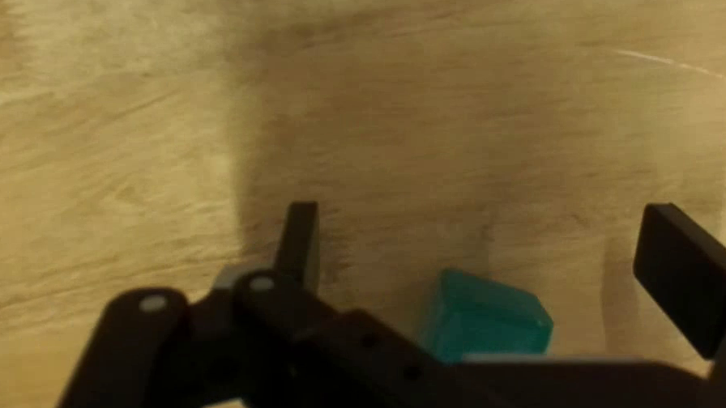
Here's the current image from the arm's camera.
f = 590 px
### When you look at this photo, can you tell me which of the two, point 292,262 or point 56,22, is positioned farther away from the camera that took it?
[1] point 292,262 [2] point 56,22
2

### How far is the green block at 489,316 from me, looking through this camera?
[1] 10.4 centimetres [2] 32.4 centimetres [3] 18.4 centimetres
3

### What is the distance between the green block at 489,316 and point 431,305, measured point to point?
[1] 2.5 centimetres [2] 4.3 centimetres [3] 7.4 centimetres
1

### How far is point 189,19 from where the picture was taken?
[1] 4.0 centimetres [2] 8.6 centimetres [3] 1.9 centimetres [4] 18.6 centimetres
4

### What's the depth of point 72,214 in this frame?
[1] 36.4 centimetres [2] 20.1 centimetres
2

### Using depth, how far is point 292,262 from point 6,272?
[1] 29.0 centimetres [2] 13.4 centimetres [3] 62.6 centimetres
2

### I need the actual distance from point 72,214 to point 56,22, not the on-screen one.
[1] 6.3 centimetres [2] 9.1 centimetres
1

